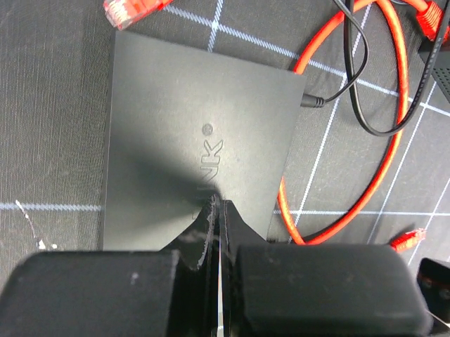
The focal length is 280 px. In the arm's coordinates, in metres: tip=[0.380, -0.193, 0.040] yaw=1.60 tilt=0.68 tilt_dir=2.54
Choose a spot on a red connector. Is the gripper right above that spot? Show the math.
Red connector: at (124, 13)
Spot straight below the gripper: (200, 185)
Error right in the image ~ -0.036 m
Error up in the image ~ 0.091 m
Image right, in the arm's axes = (cos(yaw), sin(yaw)) = (cos(1.60), sin(1.60)) = (-0.029, 1.000)
Image up, in the arm's axes = (-sin(yaw), cos(yaw)) = (-1.000, -0.029)
Move = error right * image right + error up * image up = -0.036 * (-0.029, 1.000) + 0.091 * (-1.000, -0.029) = (-0.090, -0.039) m
Target = tip + move = (0.380, -0.193) + (-0.090, -0.039) = (0.290, -0.232) m
Length of the move = sqrt((-0.090)**2 + (-0.039)**2) = 0.098 m
Lined up (within 0.02 m)? 0.098 >= 0.02, so no
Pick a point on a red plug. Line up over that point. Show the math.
Red plug: at (429, 19)
Spot straight below the gripper: (200, 185)
Error right in the image ~ 0.167 m
Error up in the image ~ 0.103 m
Image right, in the arm's axes = (cos(yaw), sin(yaw)) = (cos(1.60), sin(1.60)) = (-0.029, 1.000)
Image up, in the arm's axes = (-sin(yaw), cos(yaw)) = (-1.000, -0.029)
Move = error right * image right + error up * image up = 0.167 * (-0.029, 1.000) + 0.103 * (-1.000, -0.029) = (-0.108, 0.164) m
Target = tip + move = (0.380, -0.193) + (-0.108, 0.164) = (0.272, -0.029) m
Length of the move = sqrt((-0.108)**2 + 0.164**2) = 0.196 m
Lined up before moving (within 0.02 m)? 0.196 >= 0.02, so no
